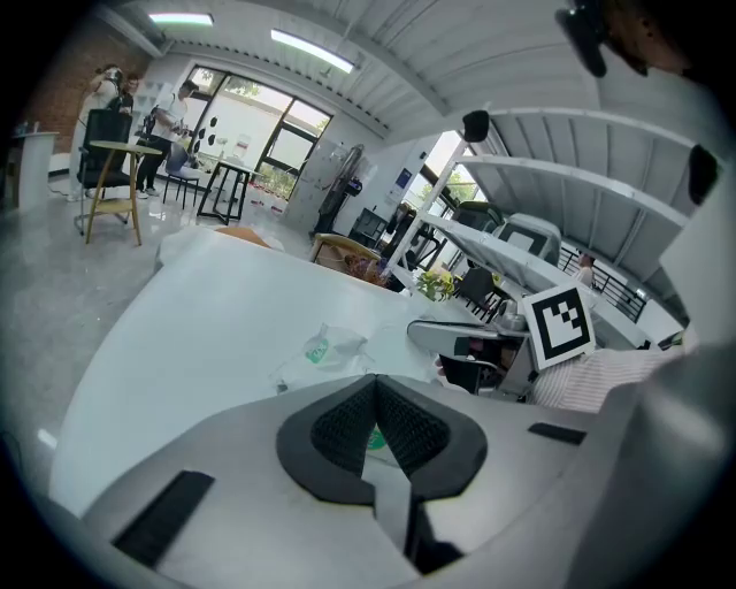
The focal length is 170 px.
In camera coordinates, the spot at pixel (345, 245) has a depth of 0.8 m.
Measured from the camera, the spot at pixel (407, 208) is 4.2 m away.
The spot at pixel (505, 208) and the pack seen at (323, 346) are 1.5 m apart.
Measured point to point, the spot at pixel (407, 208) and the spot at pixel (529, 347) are 4.7 m apart.
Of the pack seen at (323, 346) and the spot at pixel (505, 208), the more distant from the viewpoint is the spot at pixel (505, 208).
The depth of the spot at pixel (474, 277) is 1.9 m.
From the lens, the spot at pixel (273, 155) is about 2.8 m away.
